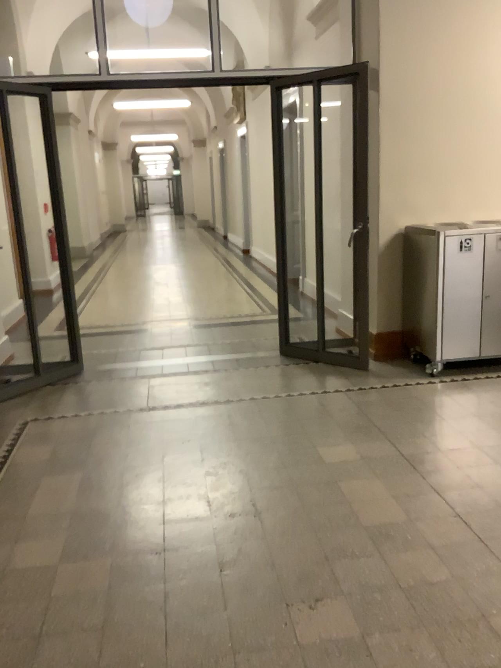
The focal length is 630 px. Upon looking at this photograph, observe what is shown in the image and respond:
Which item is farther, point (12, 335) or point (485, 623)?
point (12, 335)

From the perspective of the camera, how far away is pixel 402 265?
15.4ft

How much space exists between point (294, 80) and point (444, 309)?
1936 mm

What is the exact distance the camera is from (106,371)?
477 cm

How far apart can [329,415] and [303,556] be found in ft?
4.79

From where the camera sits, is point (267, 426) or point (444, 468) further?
point (267, 426)

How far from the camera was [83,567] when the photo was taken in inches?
91.9

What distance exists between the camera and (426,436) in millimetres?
3358

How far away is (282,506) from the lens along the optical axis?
271cm

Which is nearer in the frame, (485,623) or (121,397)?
(485,623)

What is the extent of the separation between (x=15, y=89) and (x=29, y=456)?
2424 millimetres

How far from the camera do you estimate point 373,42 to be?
4332 mm

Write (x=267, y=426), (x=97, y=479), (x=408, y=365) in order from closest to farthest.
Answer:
(x=97, y=479)
(x=267, y=426)
(x=408, y=365)

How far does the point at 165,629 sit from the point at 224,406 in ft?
6.67

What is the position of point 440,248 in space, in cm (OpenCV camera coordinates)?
(126, -57, 418)

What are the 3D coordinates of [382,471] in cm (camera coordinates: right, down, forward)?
(62, 65, 298)

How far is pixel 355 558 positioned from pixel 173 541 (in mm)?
710

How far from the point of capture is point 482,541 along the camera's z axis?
7.74 ft

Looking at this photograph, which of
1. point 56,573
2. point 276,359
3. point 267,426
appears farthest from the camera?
point 276,359

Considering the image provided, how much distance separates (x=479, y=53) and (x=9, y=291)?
3.70m

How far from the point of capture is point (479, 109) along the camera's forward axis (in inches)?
179

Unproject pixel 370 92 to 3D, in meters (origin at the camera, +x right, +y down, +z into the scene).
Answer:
(0.83, -1.68, 4.37)

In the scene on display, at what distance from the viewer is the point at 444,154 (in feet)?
15.1
